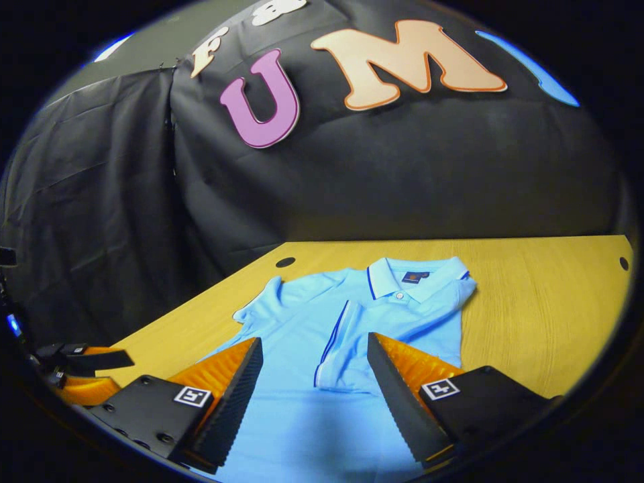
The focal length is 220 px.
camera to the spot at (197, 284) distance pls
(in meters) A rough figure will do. Somewhere near 0.78 meters.
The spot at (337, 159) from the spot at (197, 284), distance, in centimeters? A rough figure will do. I get 77 centimeters.
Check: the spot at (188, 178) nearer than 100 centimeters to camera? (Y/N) Y
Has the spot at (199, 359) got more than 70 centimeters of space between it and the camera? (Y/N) N
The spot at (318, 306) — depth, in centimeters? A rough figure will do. About 34 centimeters from the camera.
